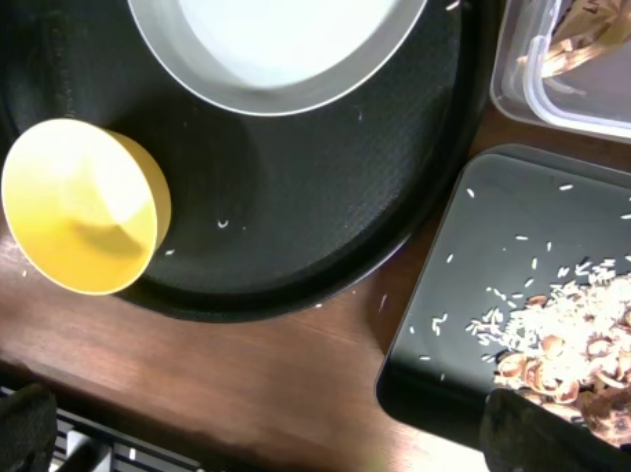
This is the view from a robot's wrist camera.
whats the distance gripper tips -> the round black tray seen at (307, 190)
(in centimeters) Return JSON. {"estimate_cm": 22.3}
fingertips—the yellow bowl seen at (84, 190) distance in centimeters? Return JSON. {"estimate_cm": 29.1}
